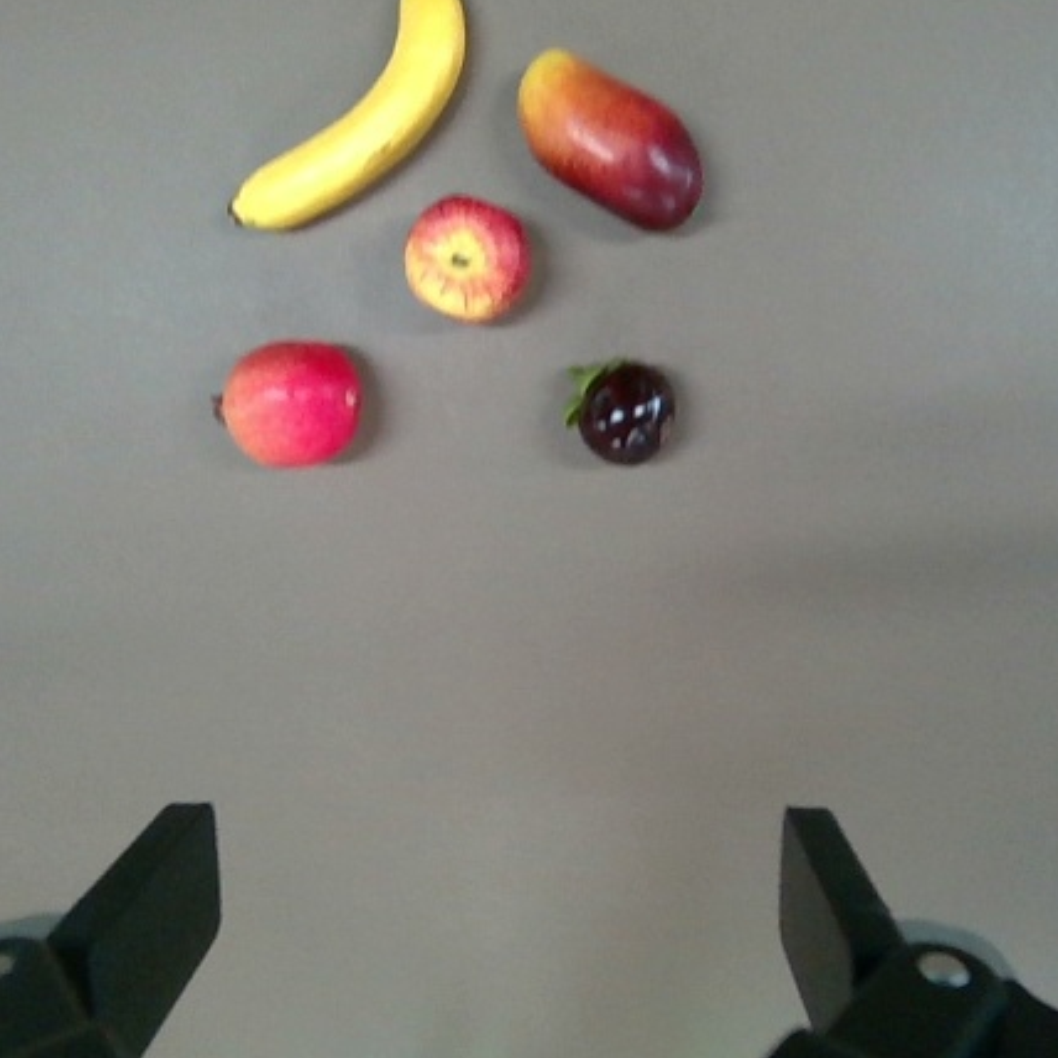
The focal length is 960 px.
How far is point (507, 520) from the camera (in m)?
0.611
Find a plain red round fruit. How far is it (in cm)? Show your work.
Position in the image: (292, 404)
Endpoints: (218, 405), (362, 405)
Apparent size = 362 - 218 = 144 px
True size ≈ 8.1 cm
Distance = focal length · true size / apparent size = 960 · 8.1 / 144 = 54.0 cm
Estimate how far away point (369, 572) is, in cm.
62.2
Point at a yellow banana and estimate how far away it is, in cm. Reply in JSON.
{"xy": [364, 102], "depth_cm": 54.7}
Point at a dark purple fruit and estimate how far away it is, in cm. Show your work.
Position in the image: (626, 411)
Endpoints: (607, 461), (641, 364)
Apparent size = √((641 - 607)² + (461 - 364)²) = 103 px
True size ≈ 6.0 cm
Distance = focal length · true size / apparent size = 960 · 6.0 / 103 = 55.9 cm
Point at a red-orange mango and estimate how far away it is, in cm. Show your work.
Position in the image: (609, 139)
Endpoints: (517, 91), (701, 193)
Apparent size = √((701 - 517)² + (193 - 91)²) = 210 px
True size ≈ 11.7 cm
Distance = focal length · true size / apparent size = 960 · 11.7 / 210 = 53.5 cm
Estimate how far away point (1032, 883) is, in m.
0.632
